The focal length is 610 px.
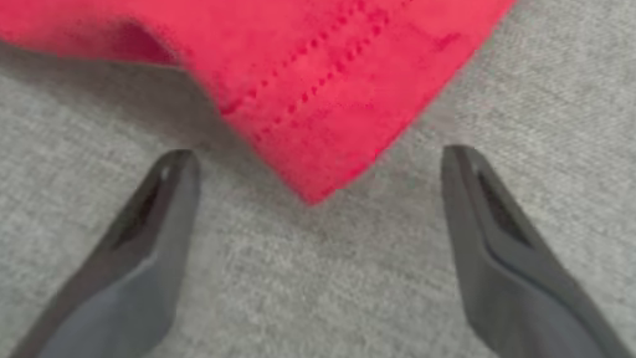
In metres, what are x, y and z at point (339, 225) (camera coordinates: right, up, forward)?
(0.004, -0.008, 0.107)

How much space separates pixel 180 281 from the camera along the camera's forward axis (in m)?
0.092

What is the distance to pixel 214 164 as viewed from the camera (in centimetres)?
10.6

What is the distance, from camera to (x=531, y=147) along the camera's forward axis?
0.121 metres

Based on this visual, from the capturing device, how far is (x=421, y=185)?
0.369 ft

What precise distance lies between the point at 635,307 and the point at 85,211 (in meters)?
0.096

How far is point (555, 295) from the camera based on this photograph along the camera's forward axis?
7.7cm

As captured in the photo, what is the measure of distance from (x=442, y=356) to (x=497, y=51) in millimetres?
64

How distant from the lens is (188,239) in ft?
0.312

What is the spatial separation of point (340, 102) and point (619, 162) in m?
0.061

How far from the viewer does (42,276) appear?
94 mm

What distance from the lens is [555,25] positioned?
0.136 meters

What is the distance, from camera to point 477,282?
86 millimetres

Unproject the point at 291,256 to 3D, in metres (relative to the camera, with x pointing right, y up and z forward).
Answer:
(-0.004, -0.013, 0.103)

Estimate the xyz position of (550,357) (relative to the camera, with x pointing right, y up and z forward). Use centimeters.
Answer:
(2.6, -2.0, 7.2)

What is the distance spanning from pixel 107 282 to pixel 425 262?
5.4 cm
